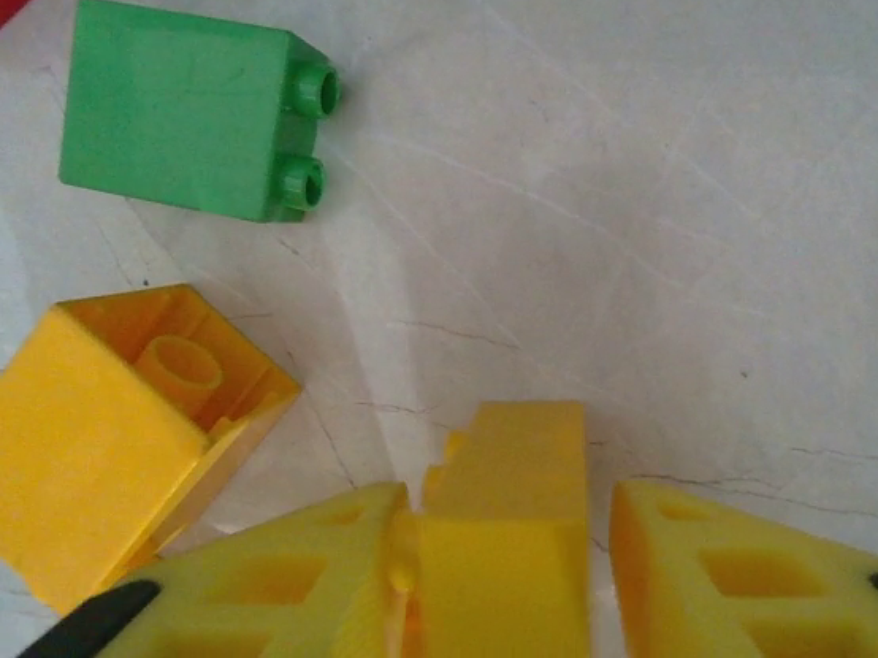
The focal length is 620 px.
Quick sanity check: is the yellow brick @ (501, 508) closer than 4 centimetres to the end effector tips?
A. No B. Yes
B

